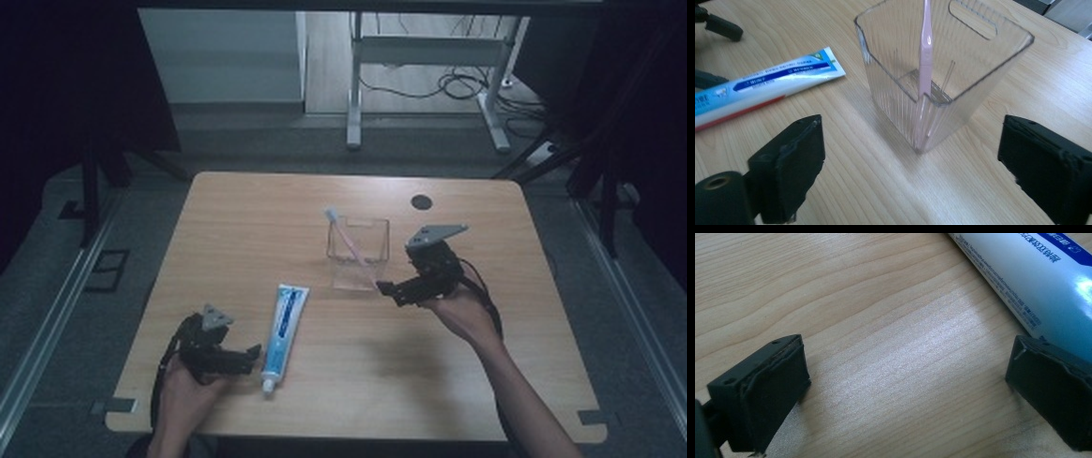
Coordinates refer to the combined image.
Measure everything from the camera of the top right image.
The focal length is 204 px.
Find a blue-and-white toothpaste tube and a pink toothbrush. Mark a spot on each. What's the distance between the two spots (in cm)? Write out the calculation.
Blue-and-white toothpaste tube: pixel (761, 89), depth ≈ 23.1 cm
Pink toothbrush: pixel (924, 56), depth ≈ 18.7 cm
Offset across the image ≈ 18.2 cm
Depth offset = 23.1 - 18.7 = 4.4 cm
Distance = √(offset across the image² + depth offset²) = √(18.2² + 4.4²) = 18.7 cm
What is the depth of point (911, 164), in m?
0.21
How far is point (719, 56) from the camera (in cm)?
29.4
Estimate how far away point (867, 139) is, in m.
0.23
